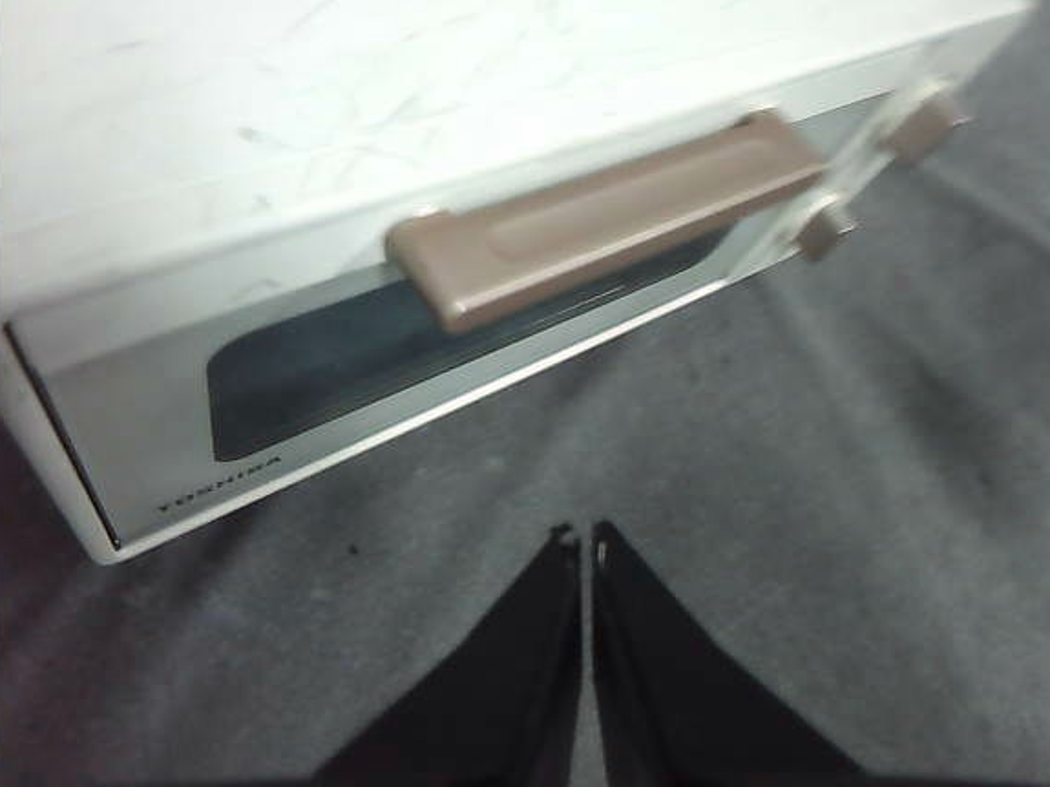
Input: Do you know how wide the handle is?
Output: 1.0 in
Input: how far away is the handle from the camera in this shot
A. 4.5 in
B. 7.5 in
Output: B
